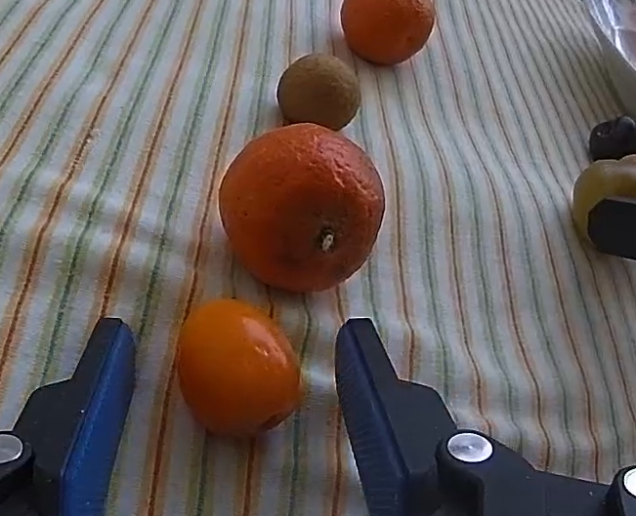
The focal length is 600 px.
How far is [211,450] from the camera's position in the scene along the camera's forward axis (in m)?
0.113

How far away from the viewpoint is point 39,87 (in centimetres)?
15.4

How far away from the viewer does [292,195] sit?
0.124 m

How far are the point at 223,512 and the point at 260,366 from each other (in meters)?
0.030

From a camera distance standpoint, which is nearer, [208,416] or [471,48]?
[208,416]

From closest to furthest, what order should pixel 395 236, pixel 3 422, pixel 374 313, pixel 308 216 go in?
pixel 3 422 → pixel 308 216 → pixel 374 313 → pixel 395 236

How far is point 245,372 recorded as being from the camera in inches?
4.26

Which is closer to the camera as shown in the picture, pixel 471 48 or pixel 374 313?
pixel 374 313

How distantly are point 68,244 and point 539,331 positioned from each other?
0.420ft

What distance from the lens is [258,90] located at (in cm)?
18.7

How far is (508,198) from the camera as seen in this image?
195 mm

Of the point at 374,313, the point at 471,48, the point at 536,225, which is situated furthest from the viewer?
the point at 471,48

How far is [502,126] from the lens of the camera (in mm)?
229

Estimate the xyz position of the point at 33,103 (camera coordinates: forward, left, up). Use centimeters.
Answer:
(15.0, 7.9, 4.2)

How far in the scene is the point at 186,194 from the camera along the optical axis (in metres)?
0.149

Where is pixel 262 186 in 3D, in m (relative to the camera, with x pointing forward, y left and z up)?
(0.125, 0.012, 0.015)

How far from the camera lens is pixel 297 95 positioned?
17.2 centimetres

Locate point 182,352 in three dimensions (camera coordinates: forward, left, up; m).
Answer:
(0.112, 0.026, -0.018)

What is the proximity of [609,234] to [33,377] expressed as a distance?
168 mm

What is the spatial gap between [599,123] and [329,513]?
0.228 metres

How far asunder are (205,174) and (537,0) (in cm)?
28.1

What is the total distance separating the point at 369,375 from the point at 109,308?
58 mm

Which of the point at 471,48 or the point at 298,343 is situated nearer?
the point at 298,343
